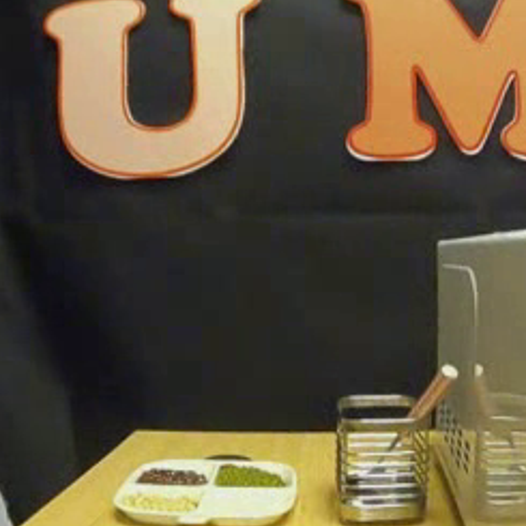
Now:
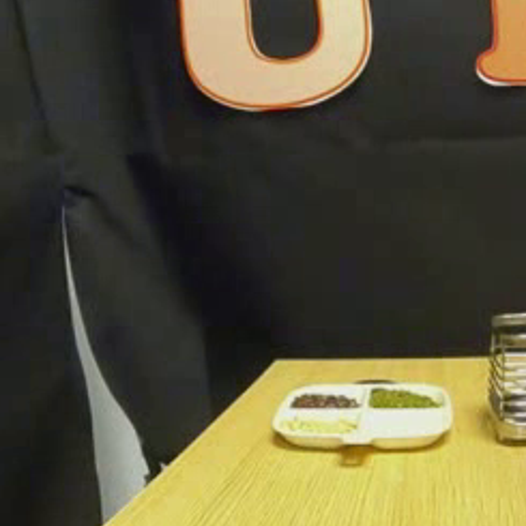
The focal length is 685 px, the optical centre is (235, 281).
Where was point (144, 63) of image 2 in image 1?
[23, 122]
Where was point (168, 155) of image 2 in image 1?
[39, 218]
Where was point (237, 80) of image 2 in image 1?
[108, 146]
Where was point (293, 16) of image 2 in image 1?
[168, 82]
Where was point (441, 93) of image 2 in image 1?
[310, 166]
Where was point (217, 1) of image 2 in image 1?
[96, 64]
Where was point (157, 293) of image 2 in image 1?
[21, 355]
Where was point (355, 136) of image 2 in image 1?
[221, 206]
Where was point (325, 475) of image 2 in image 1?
out of view
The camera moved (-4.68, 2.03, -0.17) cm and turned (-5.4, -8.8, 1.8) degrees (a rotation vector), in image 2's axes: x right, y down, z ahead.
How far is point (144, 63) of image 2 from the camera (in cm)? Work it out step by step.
In image 1: (23, 122)
Lens distortion: too large to triangulate
Depth ≈ 100.4 cm
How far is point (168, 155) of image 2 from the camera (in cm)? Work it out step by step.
In image 1: (39, 218)
Lens distortion: too large to triangulate
Depth ≈ 101.9 cm
